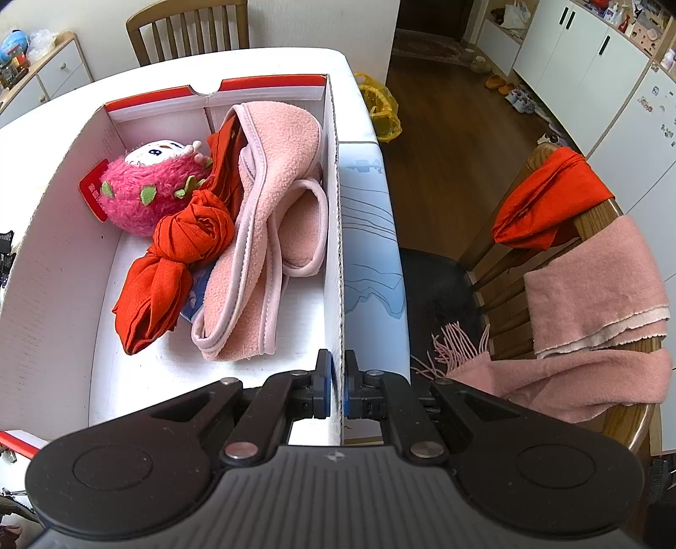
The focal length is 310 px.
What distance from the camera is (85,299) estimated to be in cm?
20.0

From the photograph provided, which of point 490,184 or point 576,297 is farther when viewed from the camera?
point 490,184

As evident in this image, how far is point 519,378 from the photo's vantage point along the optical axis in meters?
0.353

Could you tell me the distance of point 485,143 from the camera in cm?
138.7

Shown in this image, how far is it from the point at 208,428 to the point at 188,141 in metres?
0.286

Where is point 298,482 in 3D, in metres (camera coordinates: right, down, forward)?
(-0.007, 0.037, 0.047)

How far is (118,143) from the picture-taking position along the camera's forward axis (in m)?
0.232

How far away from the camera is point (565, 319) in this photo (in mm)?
305

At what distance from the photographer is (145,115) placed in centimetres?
23.1

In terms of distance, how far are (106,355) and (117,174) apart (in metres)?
0.154

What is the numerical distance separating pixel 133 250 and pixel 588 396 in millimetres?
467

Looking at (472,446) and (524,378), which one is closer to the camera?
(472,446)

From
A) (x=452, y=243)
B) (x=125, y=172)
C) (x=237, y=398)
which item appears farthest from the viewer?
(x=452, y=243)

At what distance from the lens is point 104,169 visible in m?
0.212

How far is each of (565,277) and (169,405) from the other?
412mm

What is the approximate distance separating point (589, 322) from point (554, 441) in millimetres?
317

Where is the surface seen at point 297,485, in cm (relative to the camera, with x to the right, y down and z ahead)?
(-0.7, 3.7, 4.7)

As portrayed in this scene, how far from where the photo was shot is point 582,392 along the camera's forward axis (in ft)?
0.750

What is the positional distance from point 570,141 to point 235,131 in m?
2.216

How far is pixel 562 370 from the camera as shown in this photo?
0.272 meters

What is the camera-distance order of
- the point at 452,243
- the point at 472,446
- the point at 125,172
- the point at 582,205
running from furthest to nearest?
the point at 452,243, the point at 582,205, the point at 125,172, the point at 472,446

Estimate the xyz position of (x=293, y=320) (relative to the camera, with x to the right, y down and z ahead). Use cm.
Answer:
(-3.2, 3.3, 23.1)

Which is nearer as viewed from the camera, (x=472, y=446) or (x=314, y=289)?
(x=472, y=446)
